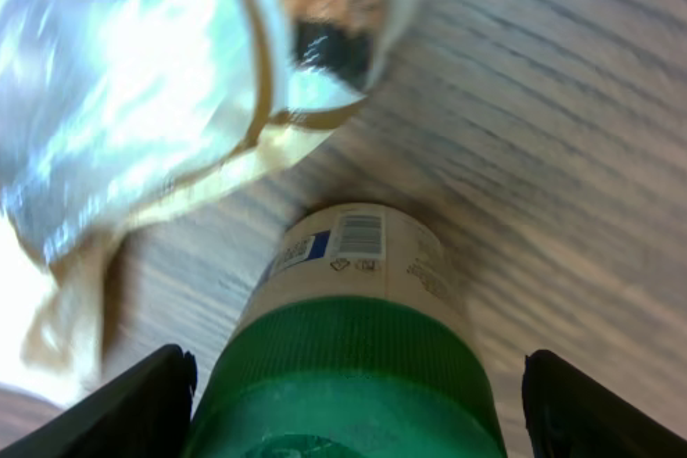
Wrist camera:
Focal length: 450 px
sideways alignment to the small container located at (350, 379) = left by 3 mm
